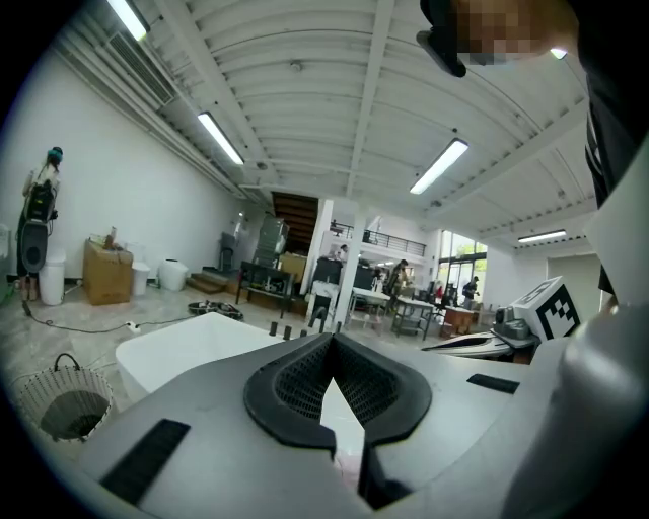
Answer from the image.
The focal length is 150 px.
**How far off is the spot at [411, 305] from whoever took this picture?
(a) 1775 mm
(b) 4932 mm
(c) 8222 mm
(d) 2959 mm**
d

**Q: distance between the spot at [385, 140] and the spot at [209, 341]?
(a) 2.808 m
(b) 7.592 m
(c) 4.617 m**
a

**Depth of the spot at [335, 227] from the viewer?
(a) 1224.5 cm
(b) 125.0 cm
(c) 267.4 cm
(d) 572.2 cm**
d

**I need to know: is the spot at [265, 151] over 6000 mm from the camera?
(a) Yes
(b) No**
b

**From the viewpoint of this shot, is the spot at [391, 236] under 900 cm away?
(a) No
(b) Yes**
b

